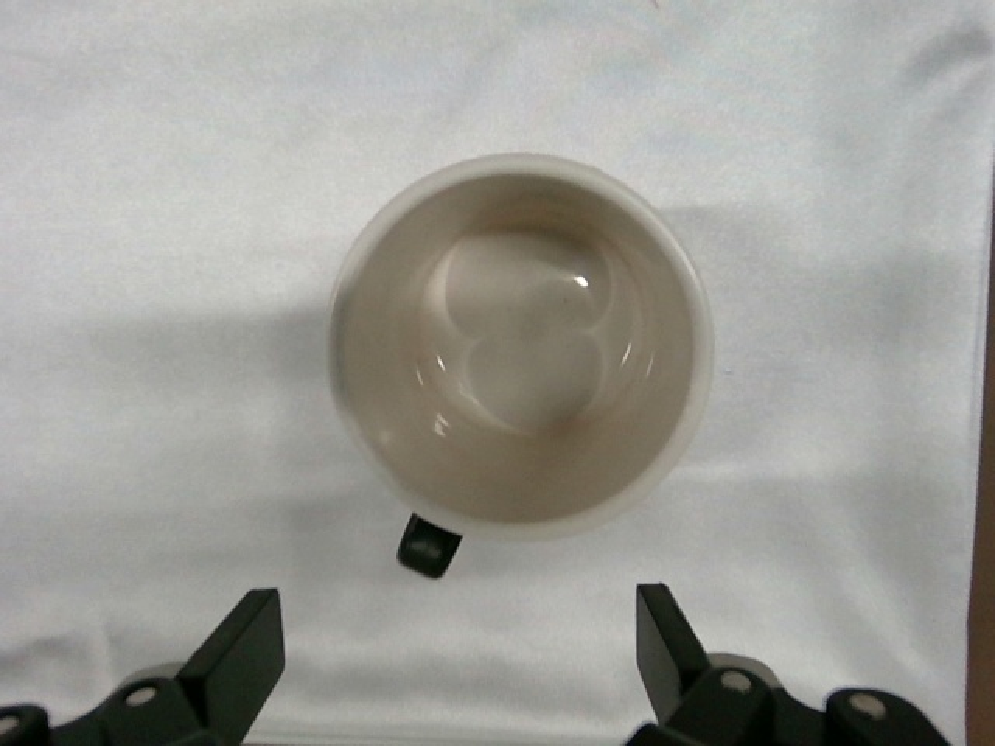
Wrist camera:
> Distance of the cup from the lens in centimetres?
22.6
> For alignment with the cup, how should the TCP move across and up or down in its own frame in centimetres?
1.8 to the right; 6.5 up
